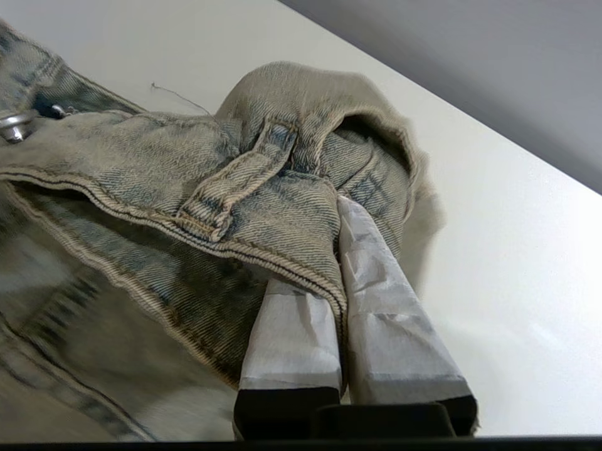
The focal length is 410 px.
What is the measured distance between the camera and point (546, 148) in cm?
40.6

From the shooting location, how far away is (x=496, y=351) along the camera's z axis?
0.376 meters

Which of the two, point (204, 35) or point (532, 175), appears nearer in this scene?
point (204, 35)

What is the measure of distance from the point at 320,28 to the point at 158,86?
0.468 feet

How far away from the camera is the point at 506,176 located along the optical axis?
0.394m

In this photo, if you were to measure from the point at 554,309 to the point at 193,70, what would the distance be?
1.289ft

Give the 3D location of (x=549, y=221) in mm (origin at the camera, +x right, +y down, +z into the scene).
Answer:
(245, -4, 411)

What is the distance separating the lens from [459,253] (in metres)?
0.367

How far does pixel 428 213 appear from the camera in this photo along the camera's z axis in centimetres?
35.7

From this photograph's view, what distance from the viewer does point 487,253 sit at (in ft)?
1.243

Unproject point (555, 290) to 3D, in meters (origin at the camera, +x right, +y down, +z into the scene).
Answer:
(0.249, 0.064, 0.408)

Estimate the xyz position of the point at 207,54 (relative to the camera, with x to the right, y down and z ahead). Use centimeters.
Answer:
(-6.7, -12.3, 29.4)

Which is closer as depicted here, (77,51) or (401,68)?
(77,51)

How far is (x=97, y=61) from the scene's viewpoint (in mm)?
266

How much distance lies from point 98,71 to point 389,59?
238 millimetres

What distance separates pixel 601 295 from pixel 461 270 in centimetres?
18.4

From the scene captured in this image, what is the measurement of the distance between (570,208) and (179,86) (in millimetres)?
392

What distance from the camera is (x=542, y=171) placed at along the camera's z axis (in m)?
0.412

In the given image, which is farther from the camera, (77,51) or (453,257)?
(453,257)

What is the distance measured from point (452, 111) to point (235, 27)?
0.204 meters

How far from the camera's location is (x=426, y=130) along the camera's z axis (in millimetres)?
361
